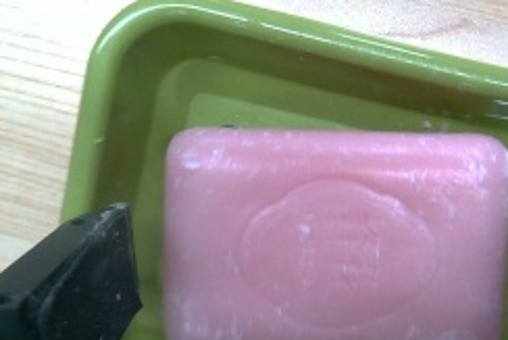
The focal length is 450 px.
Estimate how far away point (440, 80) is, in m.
0.093
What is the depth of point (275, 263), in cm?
8.4
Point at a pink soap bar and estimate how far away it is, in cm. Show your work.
Position in the image: (336, 232)
Endpoints: (165, 246), (506, 246)
Span in pixels = 506 - 165 = 341 px
Physical span ~ 6.4 cm
Depth = focal length * physical span / span in pixels = 450 * 6.4 / 341 = 8.4 cm
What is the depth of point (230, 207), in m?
0.083
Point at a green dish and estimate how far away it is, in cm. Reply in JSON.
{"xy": [205, 61], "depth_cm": 11.4}
